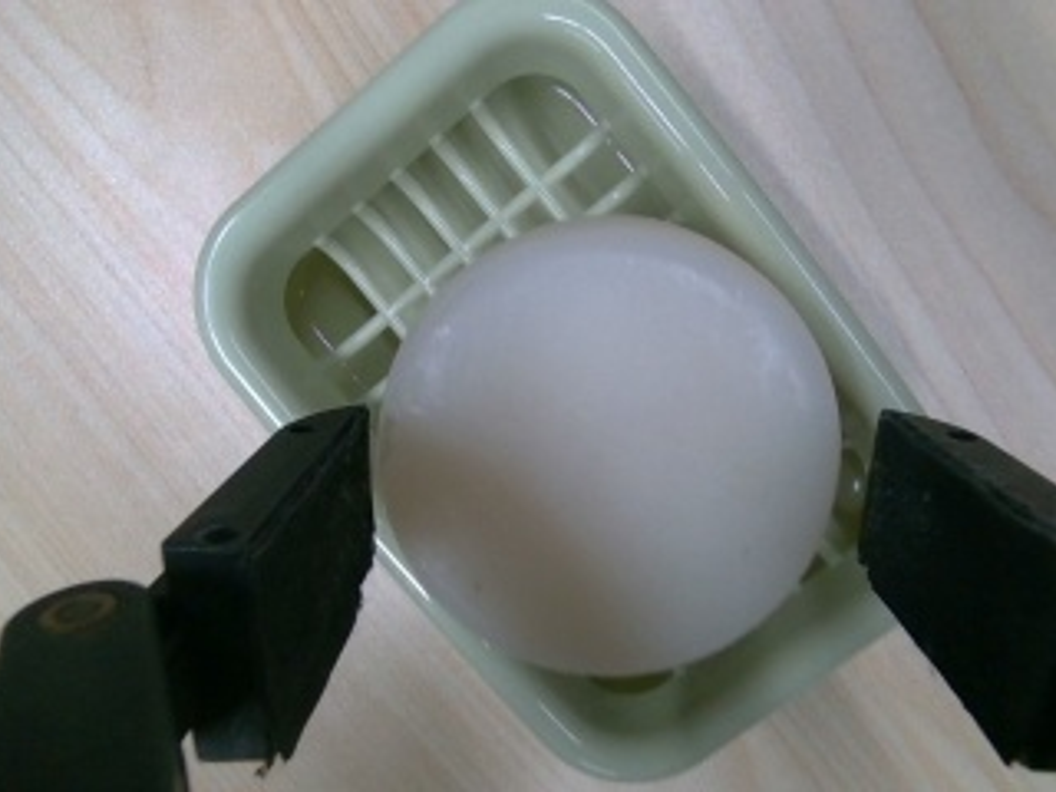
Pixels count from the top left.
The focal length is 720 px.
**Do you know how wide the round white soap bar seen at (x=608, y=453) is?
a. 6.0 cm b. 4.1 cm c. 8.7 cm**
a. 6.0 cm

